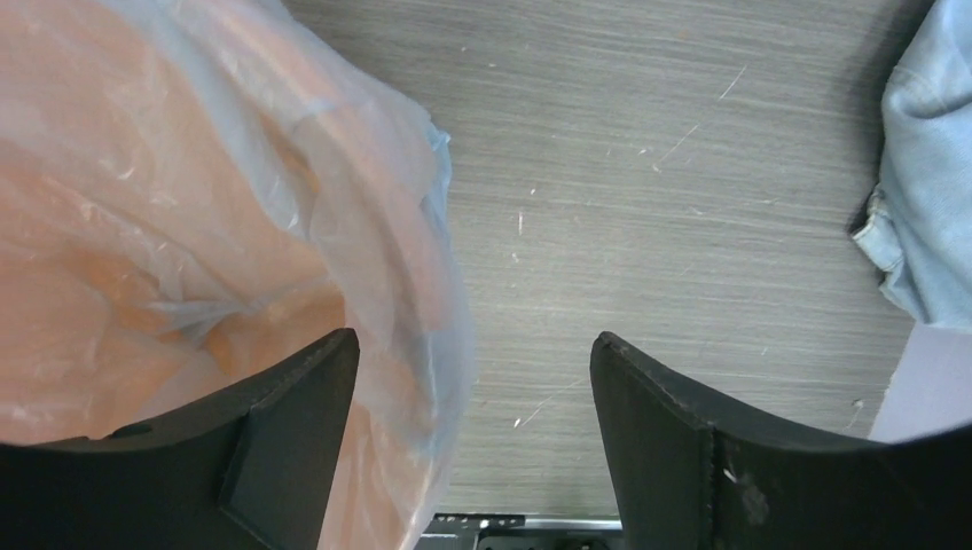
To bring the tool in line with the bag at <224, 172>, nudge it left.
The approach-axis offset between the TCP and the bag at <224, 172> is 153 millimeters.
